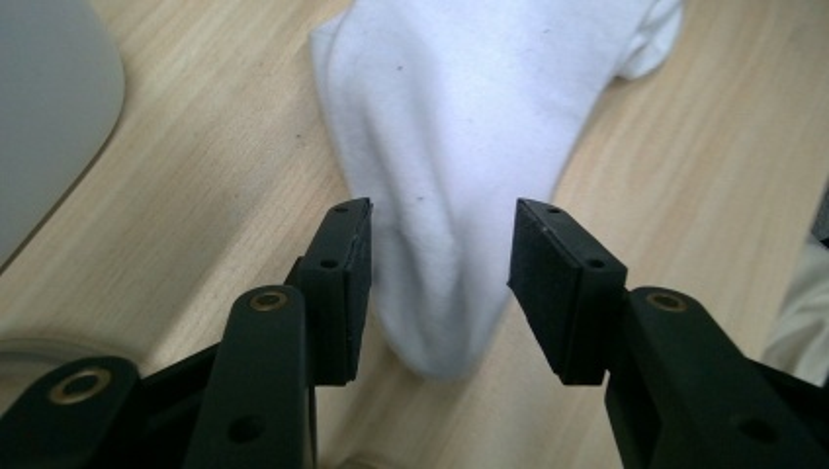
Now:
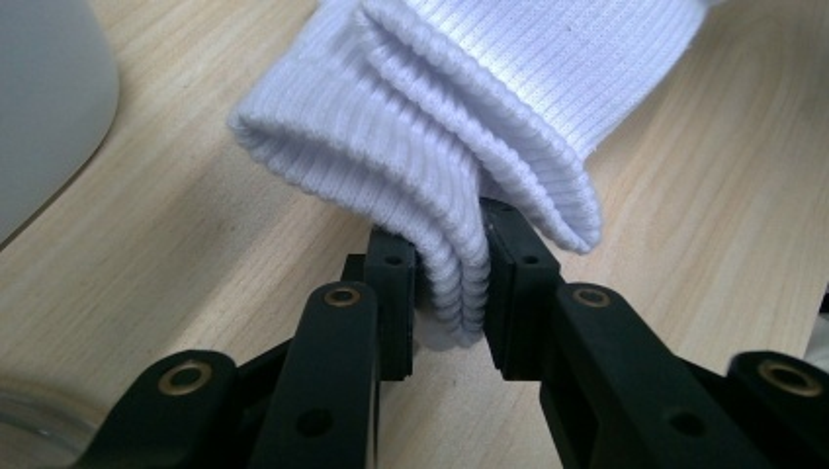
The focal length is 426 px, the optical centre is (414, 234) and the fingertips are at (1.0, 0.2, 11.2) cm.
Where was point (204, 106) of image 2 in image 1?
[201, 87]
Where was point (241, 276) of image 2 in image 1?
[247, 236]
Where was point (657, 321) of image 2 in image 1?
[639, 256]
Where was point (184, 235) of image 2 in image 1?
[194, 204]
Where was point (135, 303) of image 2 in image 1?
[157, 266]
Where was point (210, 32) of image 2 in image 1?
[200, 17]
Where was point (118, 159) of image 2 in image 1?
[130, 140]
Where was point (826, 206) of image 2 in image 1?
[817, 134]
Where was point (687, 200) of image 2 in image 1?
[669, 139]
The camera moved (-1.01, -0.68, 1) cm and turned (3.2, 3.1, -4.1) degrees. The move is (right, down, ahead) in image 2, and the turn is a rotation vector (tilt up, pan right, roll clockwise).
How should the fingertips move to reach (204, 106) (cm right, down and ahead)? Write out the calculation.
Same point in image 1: (201, 87)
Lens distortion: small
Without the rotation = (201, 87) rotated by (-3.2, -3.1, 4.1) degrees = (186, 94)
Parallax in x = 186 - 204 = -18 px
Pixels from centre = 186 - 414 = -228 px
Depth = (focal length · move right - pixels from centre · move ahead) / parallax = (426 · (-1.01) - (-228) · 1) / (-18) = (-430.26 - (-228)) / (-18) = -202.26 / (-18) = 11.2 cm
Right of the camera = (x - centre x) · depth / focal length = (204 - 414) · 11.2 / 426 = -5.5 cm
Down from the camera = (y - centre y) · depth / focal length = (106 - 234) · 11.2 / 426 = -3.4 cm
From the fingertips = (right, down, depth) - fingertips = (-5.5, -3.4, 11.2) - (1.0, 0.2, 11.2) = (-6.5, -3.6, 0.0) cm
Is that point where the fingertips would close? no
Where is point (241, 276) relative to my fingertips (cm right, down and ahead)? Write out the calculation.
Same point in image 1: (247, 236)
Lens distortion: small
Without the rotation = (247, 236) rotated by (-3.2, -3.1, 4.1) degrees = (219, 247)
Parallax in y = 247 - 276 = -29 px
Pixels from centre = 247 - 234 = 13 px
Depth = (focal length · move down - pixels from centre · move ahead) / parallax = (426 · (-0.68) - 13 · 1) / (-29) = (-289.68 - 13) / (-29) = -302.68 / (-29) = 10.4 cm
Right of the camera = (x - centre x) · depth / focal length = (241 - 414) · 10.4 / 426 = -4.2 cm
Down from the camera = (y - centre y) · depth / focal length = (276 - 234) · 10.4 / 426 = 1.0 cm
From the fingertips = (right, down, depth) - fingertips = (-4.2, 1.0, 10.4) - (1.0, 0.2, 11.2) = (-5.2, 0.8, -0.8) cm
Is that point where the fingertips would close? no
